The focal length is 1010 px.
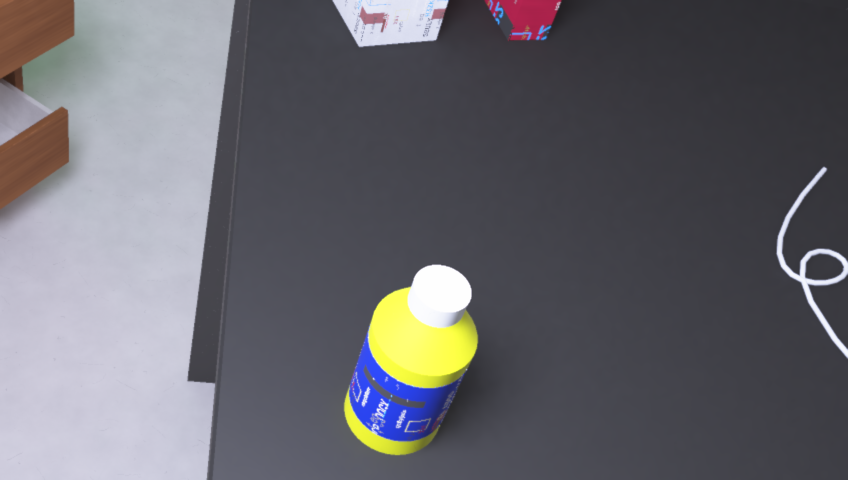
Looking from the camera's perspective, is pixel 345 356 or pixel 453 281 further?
pixel 345 356

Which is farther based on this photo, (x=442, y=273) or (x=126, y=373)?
(x=126, y=373)

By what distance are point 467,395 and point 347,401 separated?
0.08 metres

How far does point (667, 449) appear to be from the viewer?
0.63 metres

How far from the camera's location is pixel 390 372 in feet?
1.73

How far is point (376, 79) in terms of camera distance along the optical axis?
79.6 cm

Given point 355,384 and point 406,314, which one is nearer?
point 406,314

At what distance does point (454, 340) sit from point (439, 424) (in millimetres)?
79

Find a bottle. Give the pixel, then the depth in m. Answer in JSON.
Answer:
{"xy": [412, 362], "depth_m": 0.518}

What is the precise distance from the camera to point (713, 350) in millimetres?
692

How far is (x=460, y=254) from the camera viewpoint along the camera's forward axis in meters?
0.69

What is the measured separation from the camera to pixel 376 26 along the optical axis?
2.651ft

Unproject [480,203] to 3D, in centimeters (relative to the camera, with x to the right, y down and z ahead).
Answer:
(4.1, -2.6, 73.2)

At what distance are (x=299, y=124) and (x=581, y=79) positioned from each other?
260 mm

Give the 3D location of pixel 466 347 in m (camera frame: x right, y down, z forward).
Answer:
(0.022, 0.056, 0.529)

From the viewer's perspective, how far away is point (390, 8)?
79.9 centimetres

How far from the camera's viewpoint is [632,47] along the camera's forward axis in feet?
3.00

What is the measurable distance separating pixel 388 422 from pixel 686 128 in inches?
16.83
